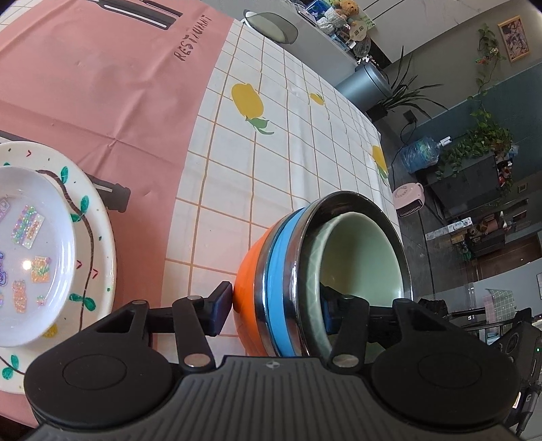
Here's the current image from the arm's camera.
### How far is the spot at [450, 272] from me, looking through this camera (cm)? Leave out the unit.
234.3

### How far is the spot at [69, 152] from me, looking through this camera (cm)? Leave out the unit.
13.0

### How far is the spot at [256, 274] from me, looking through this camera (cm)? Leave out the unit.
11.4

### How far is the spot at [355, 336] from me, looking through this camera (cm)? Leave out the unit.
7.1

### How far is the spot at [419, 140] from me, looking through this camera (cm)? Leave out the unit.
201.1

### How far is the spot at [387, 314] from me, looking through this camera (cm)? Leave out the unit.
8.9

